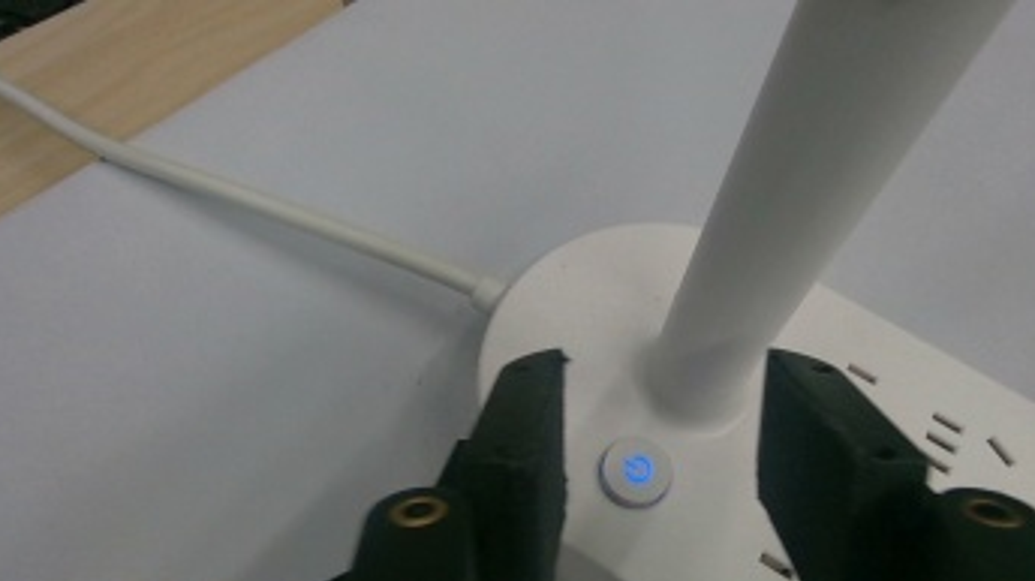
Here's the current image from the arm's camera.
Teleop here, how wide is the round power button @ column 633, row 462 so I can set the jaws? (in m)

Close to 0.016 m.

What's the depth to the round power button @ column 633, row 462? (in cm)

Roughly 14.4 cm from the viewpoint.

